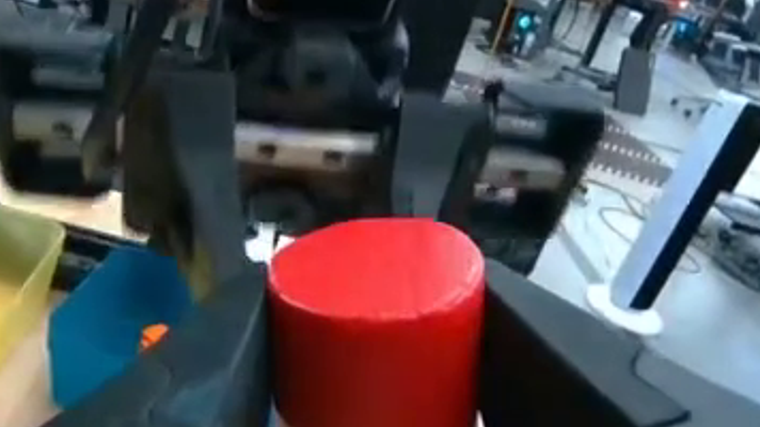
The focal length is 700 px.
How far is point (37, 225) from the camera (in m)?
0.56
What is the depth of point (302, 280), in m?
0.09
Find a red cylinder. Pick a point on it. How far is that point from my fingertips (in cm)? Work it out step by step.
Where the fingertips would meet: pixel (349, 299), depth ≈ 10.9 cm
Red cylinder: pixel (374, 282), depth ≈ 9.2 cm
Ahead = object depth - fingertip depth = 9.2 - 10.9 = -1.7 cm
Right of the fingertips ≈ 0.2 cm
Down from the fingertips ≈ -0.5 cm
Straight-line distance = sqrt(ahead^2 + right^2 + down^2) = sqrt((-1.7)^2 + 0.2^2 + (-0.5)^2) = 1.8 cm
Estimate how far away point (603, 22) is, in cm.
515.3
